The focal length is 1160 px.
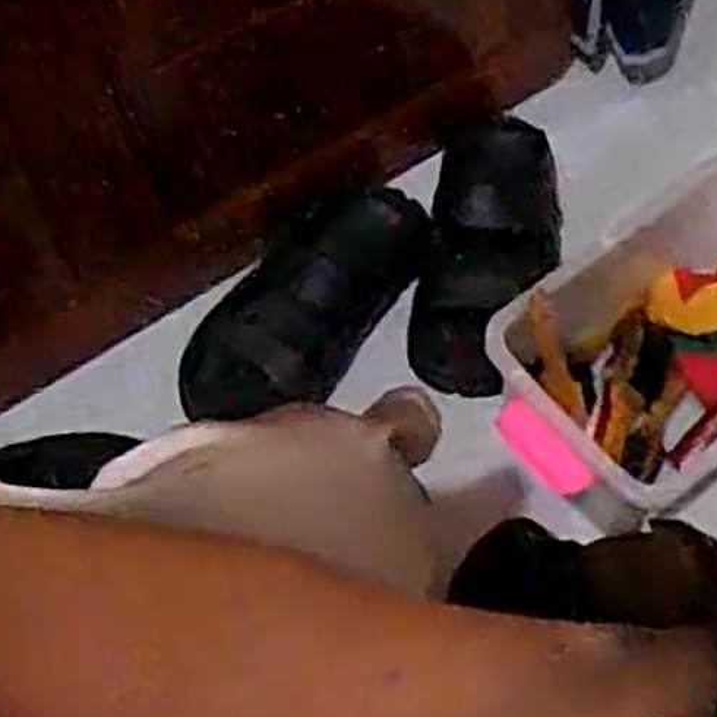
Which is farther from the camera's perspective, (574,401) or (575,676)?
(574,401)

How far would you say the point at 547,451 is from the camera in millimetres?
868

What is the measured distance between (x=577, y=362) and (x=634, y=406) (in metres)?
0.060

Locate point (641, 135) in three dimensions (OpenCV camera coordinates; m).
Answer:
(0.298, -0.235, 1.226)

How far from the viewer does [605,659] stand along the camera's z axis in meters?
0.371

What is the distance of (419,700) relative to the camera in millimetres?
373

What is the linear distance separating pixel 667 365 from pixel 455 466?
0.212 m

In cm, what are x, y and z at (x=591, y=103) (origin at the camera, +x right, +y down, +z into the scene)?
(23.7, -25.9, 117.8)

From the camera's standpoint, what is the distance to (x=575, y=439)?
2.831 ft

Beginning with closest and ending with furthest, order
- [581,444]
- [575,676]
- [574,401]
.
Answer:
[575,676], [581,444], [574,401]

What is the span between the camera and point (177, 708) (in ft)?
1.195

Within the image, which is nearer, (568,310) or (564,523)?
(564,523)

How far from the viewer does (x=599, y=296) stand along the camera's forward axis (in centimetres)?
100.8

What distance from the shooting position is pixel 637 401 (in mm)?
961

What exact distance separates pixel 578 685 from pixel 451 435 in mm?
528

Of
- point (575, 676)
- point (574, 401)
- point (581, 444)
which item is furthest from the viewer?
point (574, 401)

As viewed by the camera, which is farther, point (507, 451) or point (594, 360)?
point (594, 360)

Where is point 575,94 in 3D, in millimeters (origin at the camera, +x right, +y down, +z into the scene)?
(218, -264, 1164)

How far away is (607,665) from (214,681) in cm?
12.5

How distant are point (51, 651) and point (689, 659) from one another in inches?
7.77

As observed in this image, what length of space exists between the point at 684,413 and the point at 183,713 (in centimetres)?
66.8

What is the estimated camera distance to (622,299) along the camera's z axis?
100.7 centimetres

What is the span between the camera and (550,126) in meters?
1.196
